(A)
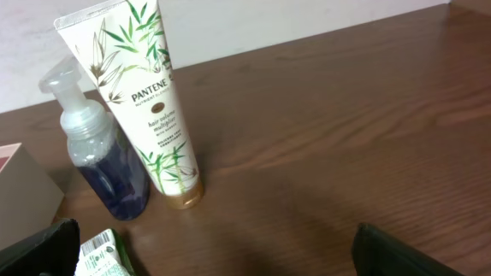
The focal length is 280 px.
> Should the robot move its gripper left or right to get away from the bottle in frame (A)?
right
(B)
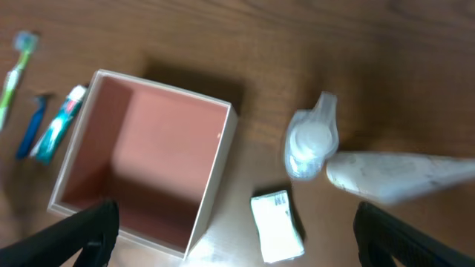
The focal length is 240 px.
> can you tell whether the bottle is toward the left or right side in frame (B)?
right
